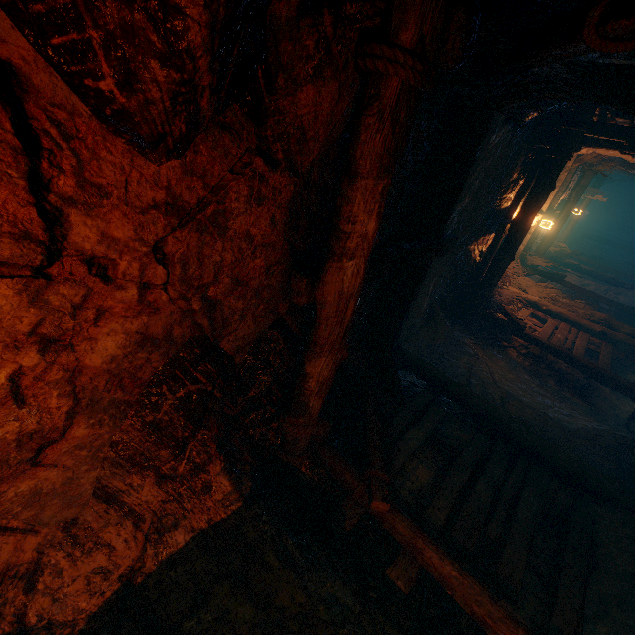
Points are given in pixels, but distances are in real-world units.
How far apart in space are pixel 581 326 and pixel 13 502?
456 inches

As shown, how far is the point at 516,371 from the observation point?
6.97m

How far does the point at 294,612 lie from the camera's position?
272cm

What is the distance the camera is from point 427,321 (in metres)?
7.25

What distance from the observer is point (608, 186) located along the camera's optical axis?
969 inches

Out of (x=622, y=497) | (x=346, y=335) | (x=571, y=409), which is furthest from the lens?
(x=571, y=409)

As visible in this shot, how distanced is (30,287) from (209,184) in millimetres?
1157

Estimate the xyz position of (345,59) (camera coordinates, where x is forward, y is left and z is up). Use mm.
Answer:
(1945, -173, 1584)

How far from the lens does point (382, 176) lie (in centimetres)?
197

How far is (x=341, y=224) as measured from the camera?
7.31 ft

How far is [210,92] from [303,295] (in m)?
1.47

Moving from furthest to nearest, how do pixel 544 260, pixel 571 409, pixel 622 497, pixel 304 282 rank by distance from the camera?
1. pixel 544 260
2. pixel 571 409
3. pixel 622 497
4. pixel 304 282

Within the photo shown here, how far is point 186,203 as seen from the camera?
81.5 inches

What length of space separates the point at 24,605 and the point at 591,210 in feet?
117

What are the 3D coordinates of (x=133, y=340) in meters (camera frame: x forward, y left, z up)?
(2.38, 1.38, -0.17)

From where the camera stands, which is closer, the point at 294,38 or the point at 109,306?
the point at 294,38

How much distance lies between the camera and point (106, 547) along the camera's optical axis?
9.16 ft

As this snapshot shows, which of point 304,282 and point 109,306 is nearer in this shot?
point 109,306

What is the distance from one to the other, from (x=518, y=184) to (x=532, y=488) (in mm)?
6363

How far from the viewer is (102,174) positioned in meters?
1.67

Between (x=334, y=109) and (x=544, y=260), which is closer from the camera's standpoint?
(x=334, y=109)

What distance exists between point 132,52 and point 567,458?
6.01 meters

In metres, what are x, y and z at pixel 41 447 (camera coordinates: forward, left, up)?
(2.18, 1.90, -0.90)
